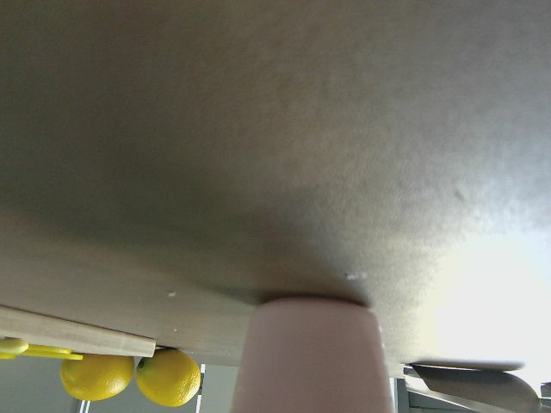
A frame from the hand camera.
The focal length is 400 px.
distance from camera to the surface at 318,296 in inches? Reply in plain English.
6.3 inches, roughly.
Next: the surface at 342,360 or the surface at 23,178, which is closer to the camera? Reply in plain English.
The surface at 23,178, by the look of it.
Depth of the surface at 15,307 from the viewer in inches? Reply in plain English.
It's about 10.3 inches away.
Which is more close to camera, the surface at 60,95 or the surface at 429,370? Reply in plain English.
The surface at 60,95 is closer.
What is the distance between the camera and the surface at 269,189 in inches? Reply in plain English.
Maybe 3.0 inches.
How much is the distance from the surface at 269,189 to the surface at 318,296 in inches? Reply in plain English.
It comes to 3.7 inches.
